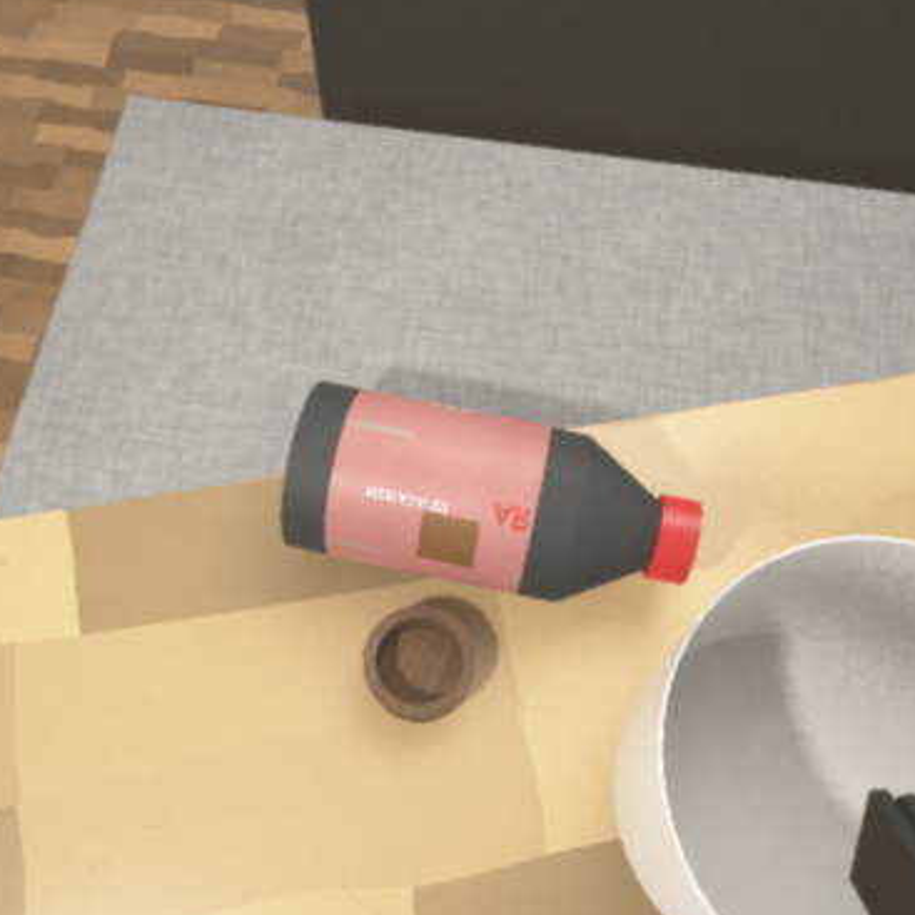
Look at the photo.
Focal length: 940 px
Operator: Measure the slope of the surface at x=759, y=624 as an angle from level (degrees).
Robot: 85
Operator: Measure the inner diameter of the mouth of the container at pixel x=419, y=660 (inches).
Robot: 1.2
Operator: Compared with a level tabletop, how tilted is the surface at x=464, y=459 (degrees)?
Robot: 1
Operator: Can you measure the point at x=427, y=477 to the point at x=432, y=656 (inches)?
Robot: 2.9
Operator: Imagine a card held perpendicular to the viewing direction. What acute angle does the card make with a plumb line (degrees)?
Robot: 66
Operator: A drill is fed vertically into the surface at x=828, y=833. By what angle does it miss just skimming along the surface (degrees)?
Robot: 90
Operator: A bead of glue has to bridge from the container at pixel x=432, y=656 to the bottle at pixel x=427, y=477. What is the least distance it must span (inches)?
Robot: 0.4
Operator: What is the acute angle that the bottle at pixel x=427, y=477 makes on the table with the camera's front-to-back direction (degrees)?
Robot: 81
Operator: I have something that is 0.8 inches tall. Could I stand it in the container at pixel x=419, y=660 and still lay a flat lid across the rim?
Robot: No
